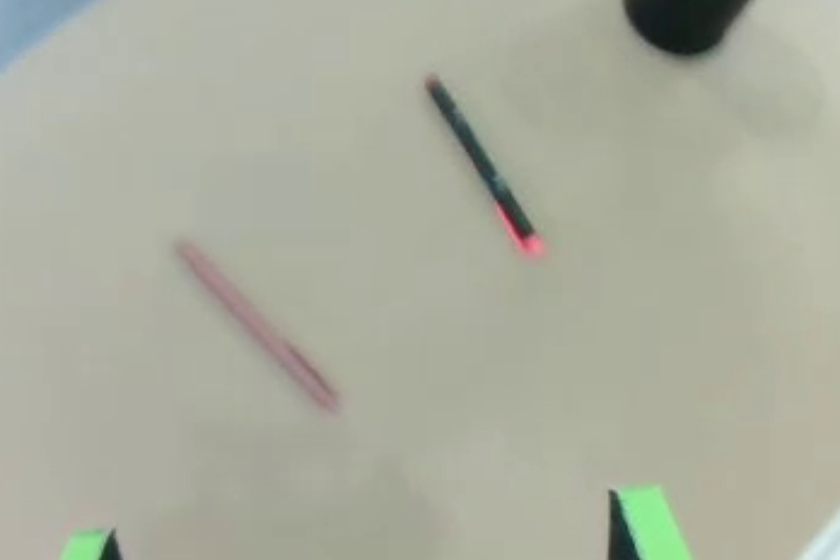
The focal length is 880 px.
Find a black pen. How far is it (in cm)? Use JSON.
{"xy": [512, 218], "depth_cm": 54.1}
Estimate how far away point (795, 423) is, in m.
0.520
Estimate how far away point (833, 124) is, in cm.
56.7
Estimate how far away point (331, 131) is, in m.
0.559
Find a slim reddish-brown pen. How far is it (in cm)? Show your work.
Pixel: (201, 266)
Endpoints: (178, 244), (336, 406)
Span in the image = √((336 - 178)² + (406 - 244)²) = 226 px
Physical span ≈ 14.1 cm
Depth = focal length × physical span / span in the image = 880 × 14.1 / 226 = 54.9 cm
